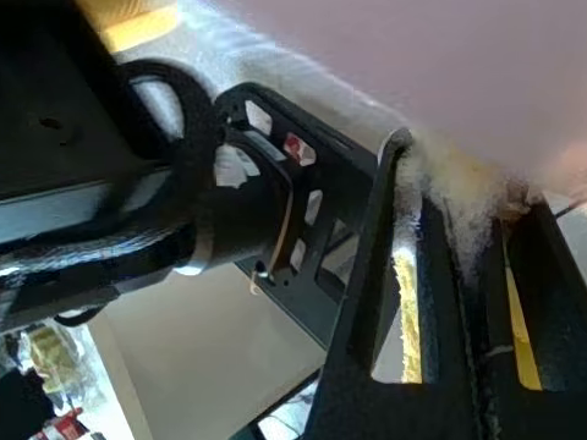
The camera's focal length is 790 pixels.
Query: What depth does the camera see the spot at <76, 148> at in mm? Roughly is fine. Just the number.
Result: 164
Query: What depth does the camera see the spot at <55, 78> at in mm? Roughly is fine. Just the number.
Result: 168
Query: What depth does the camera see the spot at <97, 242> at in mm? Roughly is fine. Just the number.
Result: 176
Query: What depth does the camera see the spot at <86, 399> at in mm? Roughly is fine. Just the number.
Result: 1726
